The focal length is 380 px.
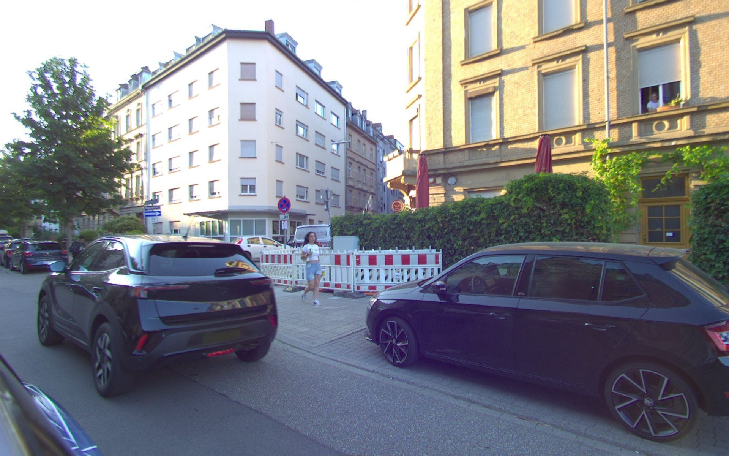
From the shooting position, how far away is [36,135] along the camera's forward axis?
703 inches

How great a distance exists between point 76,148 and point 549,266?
23.4 meters

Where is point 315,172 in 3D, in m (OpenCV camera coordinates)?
(-4.17, -5.08, 36.49)

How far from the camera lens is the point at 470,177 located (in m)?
16.0

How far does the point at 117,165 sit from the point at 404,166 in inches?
625

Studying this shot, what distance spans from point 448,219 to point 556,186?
7.76 ft

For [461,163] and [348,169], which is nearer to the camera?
[461,163]

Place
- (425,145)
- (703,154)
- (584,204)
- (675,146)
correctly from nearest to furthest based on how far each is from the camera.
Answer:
(584,204) → (703,154) → (675,146) → (425,145)

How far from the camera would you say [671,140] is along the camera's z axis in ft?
37.9

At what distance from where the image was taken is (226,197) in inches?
1120

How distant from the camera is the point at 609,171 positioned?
12448mm

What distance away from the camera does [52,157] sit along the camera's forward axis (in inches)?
800

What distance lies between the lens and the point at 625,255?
10.5 feet

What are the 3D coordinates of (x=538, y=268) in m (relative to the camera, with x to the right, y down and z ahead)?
(1.70, 0.39, 3.59)

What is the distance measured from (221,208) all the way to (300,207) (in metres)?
7.07

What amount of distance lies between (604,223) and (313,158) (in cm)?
3098

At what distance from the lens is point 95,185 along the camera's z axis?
62.6ft

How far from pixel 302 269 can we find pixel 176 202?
30.1 metres

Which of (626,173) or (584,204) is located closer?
(584,204)

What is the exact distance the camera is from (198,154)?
103 ft

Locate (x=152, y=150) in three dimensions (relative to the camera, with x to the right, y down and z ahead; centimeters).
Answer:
(-2049, -736, 3753)

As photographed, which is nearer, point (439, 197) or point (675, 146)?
point (675, 146)

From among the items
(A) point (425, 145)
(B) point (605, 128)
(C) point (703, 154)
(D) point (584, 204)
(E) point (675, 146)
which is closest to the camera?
(D) point (584, 204)
